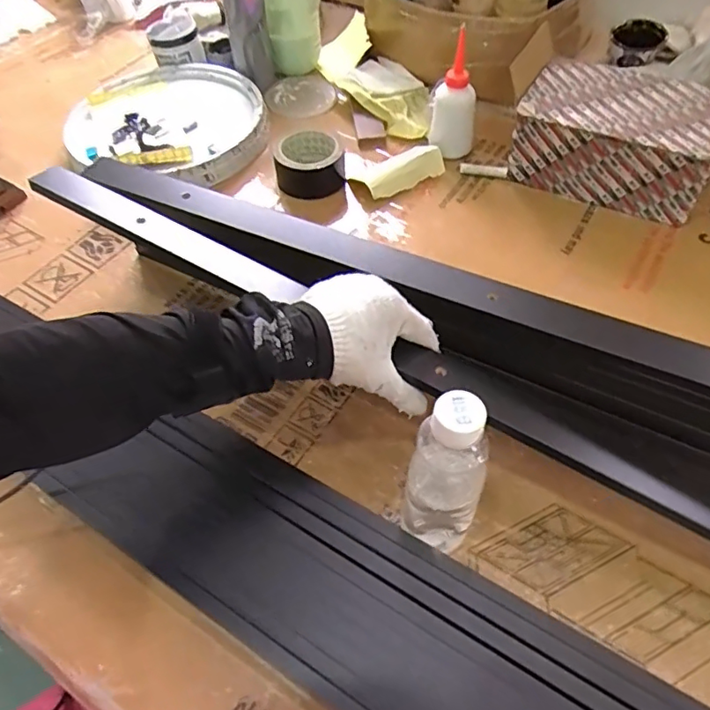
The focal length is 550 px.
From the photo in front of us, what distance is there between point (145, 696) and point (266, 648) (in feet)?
0.309

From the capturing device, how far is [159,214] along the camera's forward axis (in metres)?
0.531

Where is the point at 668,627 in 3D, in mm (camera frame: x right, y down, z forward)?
(245, 213, 433)

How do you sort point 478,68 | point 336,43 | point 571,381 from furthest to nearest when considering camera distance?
point 336,43 → point 478,68 → point 571,381

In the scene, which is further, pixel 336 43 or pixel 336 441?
pixel 336 43

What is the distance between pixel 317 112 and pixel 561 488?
66.0 cm

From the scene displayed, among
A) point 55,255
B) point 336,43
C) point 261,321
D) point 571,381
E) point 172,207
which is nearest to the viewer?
point 261,321

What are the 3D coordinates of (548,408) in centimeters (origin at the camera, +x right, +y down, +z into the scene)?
(16.9, 4.6, 48.3)

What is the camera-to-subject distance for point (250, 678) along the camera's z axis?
0.418m

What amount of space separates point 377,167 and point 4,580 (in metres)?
0.636

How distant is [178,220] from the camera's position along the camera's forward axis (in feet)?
1.732

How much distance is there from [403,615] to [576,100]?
1.983 ft

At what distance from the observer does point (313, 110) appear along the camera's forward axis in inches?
33.96

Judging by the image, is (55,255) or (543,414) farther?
(55,255)

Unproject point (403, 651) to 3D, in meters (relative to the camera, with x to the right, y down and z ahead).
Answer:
(0.035, 0.218, 0.407)

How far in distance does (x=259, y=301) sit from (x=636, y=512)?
1.225 feet

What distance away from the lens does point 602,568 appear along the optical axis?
46.3 centimetres

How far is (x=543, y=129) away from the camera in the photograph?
0.662 meters

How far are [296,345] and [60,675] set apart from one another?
30.8 centimetres

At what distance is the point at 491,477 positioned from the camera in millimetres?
511

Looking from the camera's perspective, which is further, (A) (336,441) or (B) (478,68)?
(B) (478,68)

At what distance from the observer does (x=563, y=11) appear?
0.753 m

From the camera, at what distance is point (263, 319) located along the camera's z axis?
1.339 ft
